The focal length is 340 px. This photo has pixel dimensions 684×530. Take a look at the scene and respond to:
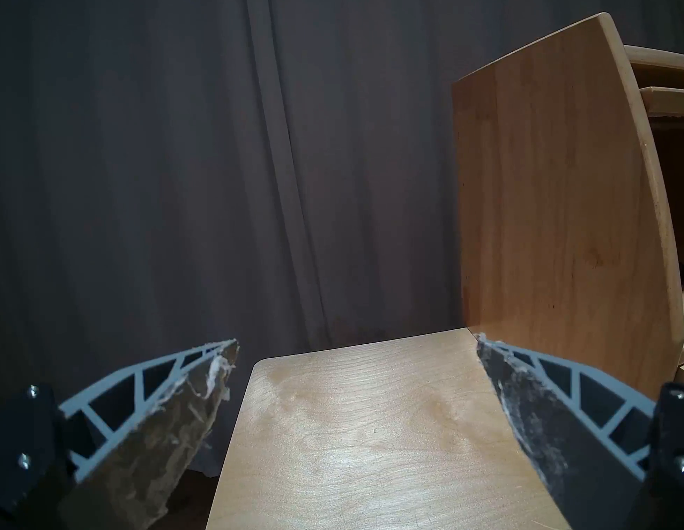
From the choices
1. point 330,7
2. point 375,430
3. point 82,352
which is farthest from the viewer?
point 82,352

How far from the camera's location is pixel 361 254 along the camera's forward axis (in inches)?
42.67

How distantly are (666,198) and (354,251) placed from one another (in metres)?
0.919

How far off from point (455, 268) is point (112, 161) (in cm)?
111.8

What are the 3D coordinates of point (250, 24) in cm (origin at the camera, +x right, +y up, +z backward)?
(-26.3, 67.0, -87.3)

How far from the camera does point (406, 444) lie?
0.364m

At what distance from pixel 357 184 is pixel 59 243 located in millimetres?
964

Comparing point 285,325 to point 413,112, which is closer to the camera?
point 413,112

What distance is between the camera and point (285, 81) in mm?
930

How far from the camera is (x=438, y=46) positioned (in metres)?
0.931

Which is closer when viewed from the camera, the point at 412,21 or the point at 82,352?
the point at 412,21

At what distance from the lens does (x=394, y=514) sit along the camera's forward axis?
0.289 m

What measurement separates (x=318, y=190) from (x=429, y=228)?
1.230 feet

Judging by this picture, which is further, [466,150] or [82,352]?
[82,352]

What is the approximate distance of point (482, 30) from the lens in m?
0.922

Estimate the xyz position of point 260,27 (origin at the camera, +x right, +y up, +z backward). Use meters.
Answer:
(-0.236, 0.663, -0.876)

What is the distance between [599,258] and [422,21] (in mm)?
979

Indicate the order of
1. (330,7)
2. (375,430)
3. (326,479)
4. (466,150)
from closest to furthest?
(326,479)
(375,430)
(466,150)
(330,7)

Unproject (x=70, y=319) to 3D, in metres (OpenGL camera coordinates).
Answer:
(-0.922, -0.187, -1.067)

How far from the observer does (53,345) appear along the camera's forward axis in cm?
109.1

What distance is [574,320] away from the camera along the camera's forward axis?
0.948 ft

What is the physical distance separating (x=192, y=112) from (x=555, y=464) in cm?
109.3

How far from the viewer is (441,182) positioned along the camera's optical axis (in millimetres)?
1037
